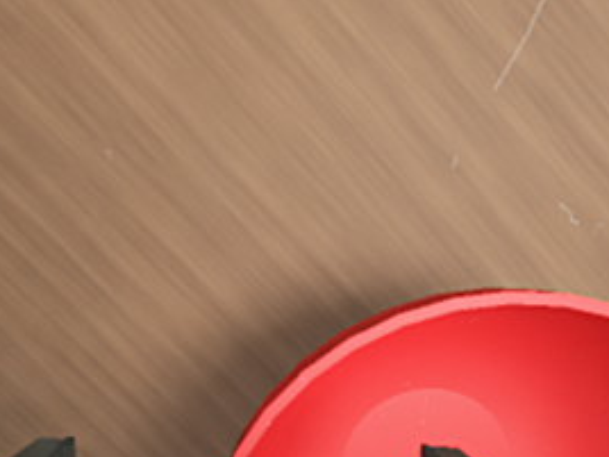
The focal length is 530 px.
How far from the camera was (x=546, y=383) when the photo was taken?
7.50 inches

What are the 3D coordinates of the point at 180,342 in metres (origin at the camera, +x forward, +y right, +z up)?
(0.188, -0.046, -0.042)

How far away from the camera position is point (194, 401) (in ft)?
0.623

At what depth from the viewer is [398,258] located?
0.194 meters

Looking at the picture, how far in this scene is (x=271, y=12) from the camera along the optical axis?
18.3 centimetres

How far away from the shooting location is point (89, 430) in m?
0.186

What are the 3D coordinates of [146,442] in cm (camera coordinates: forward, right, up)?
(18.9, -6.1, -8.2)

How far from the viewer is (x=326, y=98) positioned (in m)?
0.187

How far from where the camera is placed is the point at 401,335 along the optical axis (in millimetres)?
177

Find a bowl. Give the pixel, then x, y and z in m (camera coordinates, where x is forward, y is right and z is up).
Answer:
[548, 419], at (0.196, 0.088, -0.070)

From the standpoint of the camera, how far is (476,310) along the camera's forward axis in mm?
166
